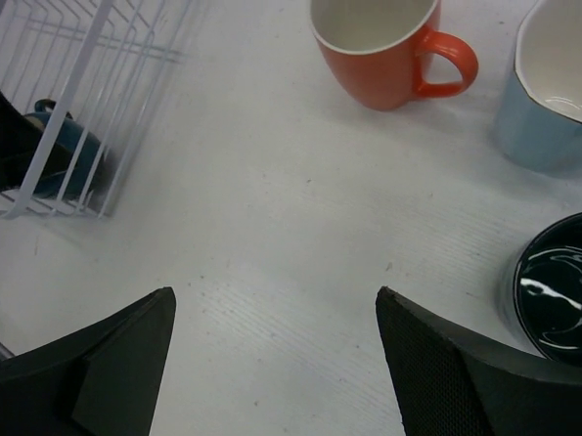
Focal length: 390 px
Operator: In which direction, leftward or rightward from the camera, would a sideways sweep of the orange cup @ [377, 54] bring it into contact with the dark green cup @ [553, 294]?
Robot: rightward
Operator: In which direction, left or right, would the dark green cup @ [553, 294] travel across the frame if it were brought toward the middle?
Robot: left
